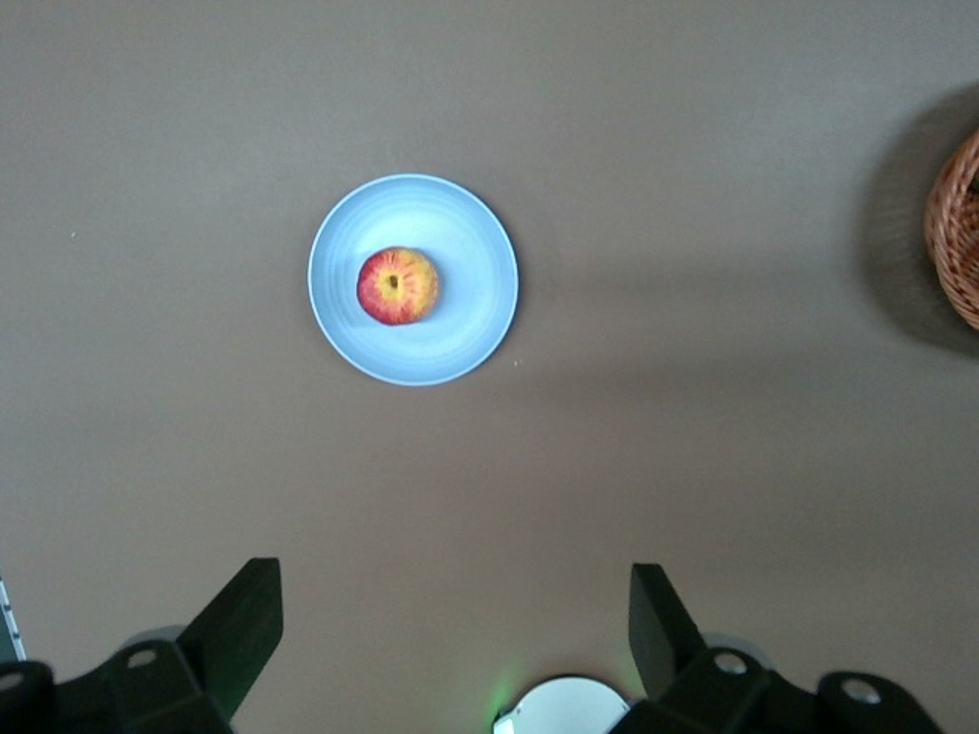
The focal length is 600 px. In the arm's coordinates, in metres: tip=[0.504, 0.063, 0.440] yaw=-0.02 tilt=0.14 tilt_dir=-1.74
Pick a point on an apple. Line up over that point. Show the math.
Apple: pixel (400, 279)
Where the gripper would land: (492, 341)
Error right in the image ≈ -0.079 m
Error up in the image ≈ 0.064 m
Image right, in the arm's axes = (cos(yaw), sin(yaw)) = (cos(-0.02), sin(-0.02)) = (1.000, -0.020)
Image up, in the arm's axes = (-sin(yaw), cos(yaw)) = (0.020, 1.000)
Move = error right × image right + error up × image up = -0.079 × (1.000, -0.020) + 0.064 × (0.020, 1.000) = (-0.078, 0.066) m
New position = tip + move = (0.504, 0.063) + (-0.078, 0.066) = (0.426, 0.129) m
Distance to move = √((-0.078)² + 0.066²) = 0.102 m
Lined up to begin with (within 0.02 m)? 0.102 ≥ 0.02, so no
